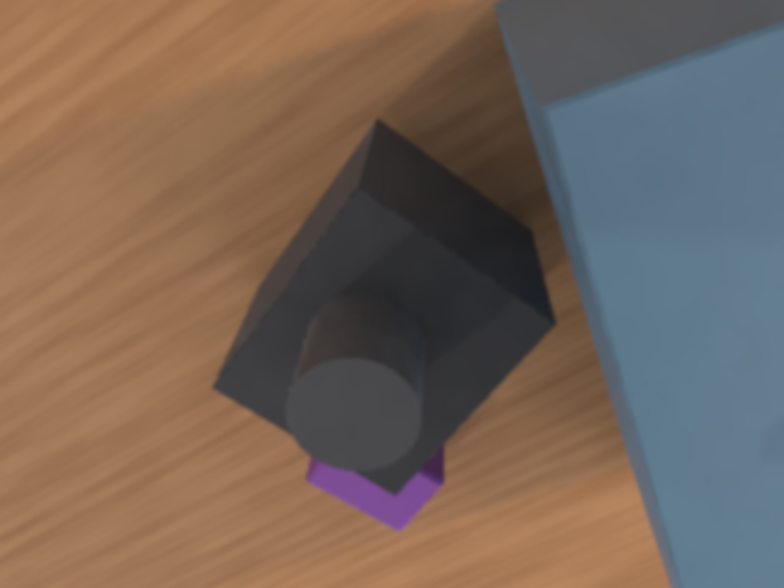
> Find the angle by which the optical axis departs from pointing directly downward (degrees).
26 degrees
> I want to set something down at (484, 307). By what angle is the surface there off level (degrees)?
0 degrees
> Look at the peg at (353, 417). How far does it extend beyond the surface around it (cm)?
3.4 cm
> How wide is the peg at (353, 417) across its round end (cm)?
3.1 cm
